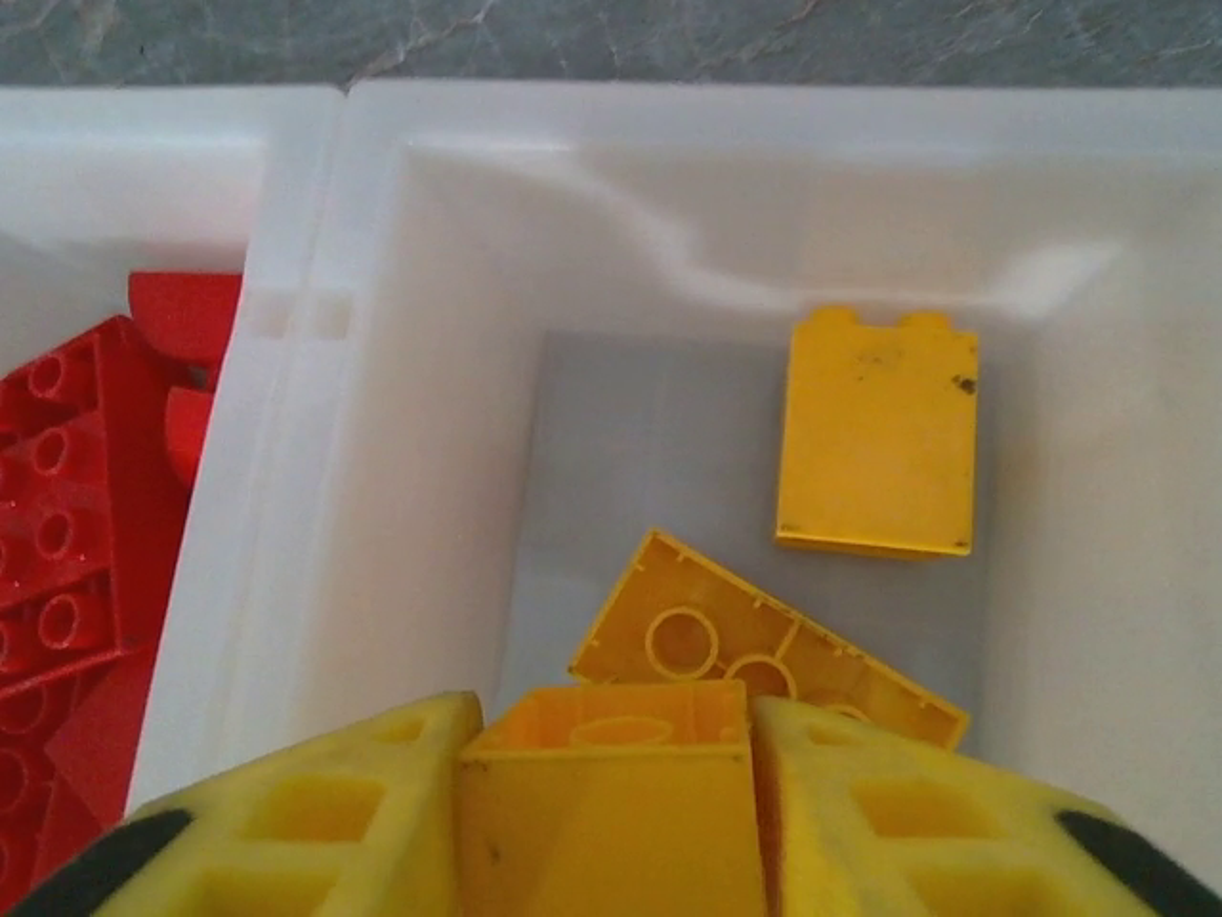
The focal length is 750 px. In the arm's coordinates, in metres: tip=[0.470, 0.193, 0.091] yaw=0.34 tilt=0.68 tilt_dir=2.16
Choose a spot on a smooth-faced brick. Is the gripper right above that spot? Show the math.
Smooth-faced brick: pixel (879, 436)
Spot straight below the gripper: (621, 733)
Error right in the picture ≈ 0.038 m
Error up in the picture ≈ 0.044 m
Picture right, in the arm's axes = (cos(yaw), sin(yaw)) = (cos(0.34), sin(0.34)) = (0.943, 0.333)
Picture up, in the arm's axes = (-sin(yaw), cos(yaw)) = (-0.333, 0.943)
Move = error right · picture right + error up · picture up = 0.038 · (0.943, 0.333) + 0.044 · (-0.333, 0.943) = (0.021, 0.054) m
New position = tip + move = (0.470, 0.193) + (0.021, 0.054) = (0.491, 0.247) m
Distance to move = √(0.021² + 0.054²) = 0.058 m
Lined up (within 0.02 m)? 0.058 ≥ 0.02, so no
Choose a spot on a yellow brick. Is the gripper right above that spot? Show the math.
Yellow brick: pixel (611, 784)
Spot straight below the gripper: (621, 733)
Error right in the picture ≈ 0.003 m
Error up in the picture ≈ -0.001 m
Picture right, in the arm's axes = (cos(yaw), sin(yaw)) = (cos(0.34), sin(0.34)) = (0.943, 0.333)
Picture up, in the arm's axes = (-sin(yaw), cos(yaw)) = (-0.333, 0.943)
Move = error right · picture right + error up · picture up = 0.003 · (0.943, 0.333) + (-0.001) · (-0.333, 0.943) = (0.003, 0.000) m
New position = tip + move = (0.470, 0.193) + (0.003, 0.000) = (0.473, 0.193) m
Distance to move = √(0.003² + 0.000²) = 0.003 m
Lined up (within 0.02 m)? 0.003 < 0.02, so yes
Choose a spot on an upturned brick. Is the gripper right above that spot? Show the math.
Upturned brick: pixel (755, 660)
Spot straight below the gripper: (621, 733)
Error right in the picture ≈ 0.015 m
Error up in the picture ≈ 0.006 m
Picture right, in the arm's axes = (cos(yaw), sin(yaw)) = (cos(0.34), sin(0.34)) = (0.943, 0.333)
Picture up, in the arm's axes = (-sin(yaw), cos(yaw)) = (-0.333, 0.943)
Move = error right · picture right + error up · picture up = 0.015 · (0.943, 0.333) + 0.006 · (-0.333, 0.943) = (0.012, 0.011) m
New position = tip + move = (0.470, 0.193) + (0.012, 0.011) = (0.482, 0.204) m
Distance to move = √(0.012² + 0.011²) = 0.016 m
Lined up (within 0.02 m)? 0.016 < 0.02, so yes
